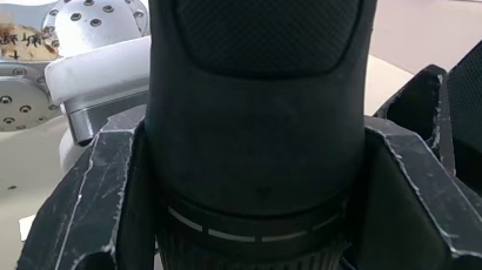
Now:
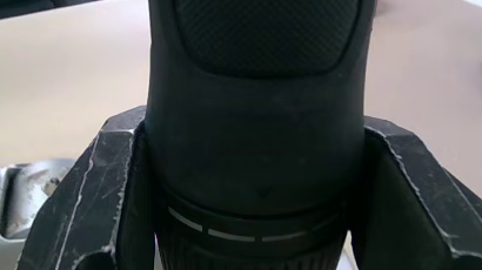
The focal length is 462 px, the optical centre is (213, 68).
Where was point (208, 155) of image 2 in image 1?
on the gripper
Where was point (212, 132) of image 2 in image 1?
on the gripper
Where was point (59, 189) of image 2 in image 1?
on the gripper
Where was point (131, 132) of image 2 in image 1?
on the gripper
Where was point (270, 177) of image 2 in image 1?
on the gripper
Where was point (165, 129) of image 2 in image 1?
on the gripper
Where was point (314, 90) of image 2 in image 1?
on the gripper
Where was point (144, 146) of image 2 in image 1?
on the gripper
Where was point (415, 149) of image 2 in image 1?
on the gripper
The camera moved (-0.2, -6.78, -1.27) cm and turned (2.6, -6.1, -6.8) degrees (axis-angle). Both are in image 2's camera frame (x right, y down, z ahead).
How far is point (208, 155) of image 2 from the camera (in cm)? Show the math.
In image 1: it moves with the camera, so can't triangulate
Estimated depth: about 6.9 cm
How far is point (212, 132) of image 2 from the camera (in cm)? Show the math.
In image 1: it moves with the camera, so can't triangulate
Estimated depth: about 6.7 cm
